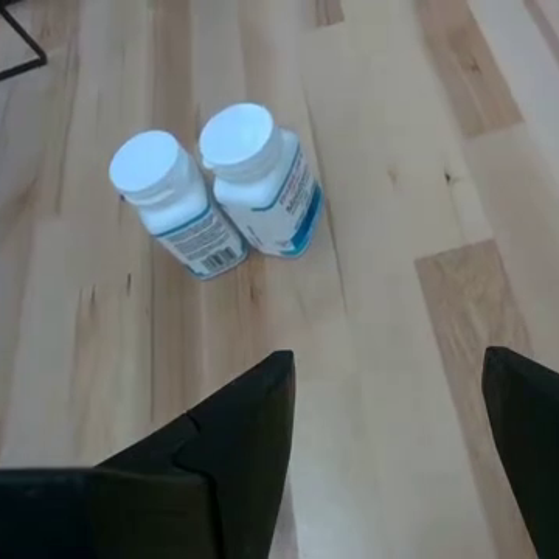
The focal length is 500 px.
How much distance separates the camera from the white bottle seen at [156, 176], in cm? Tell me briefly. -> Its depth is about 24.7cm.
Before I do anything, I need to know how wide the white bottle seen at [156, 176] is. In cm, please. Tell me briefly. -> Roughly 3.9cm.
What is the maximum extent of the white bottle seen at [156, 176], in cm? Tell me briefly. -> It's 9.0cm long.
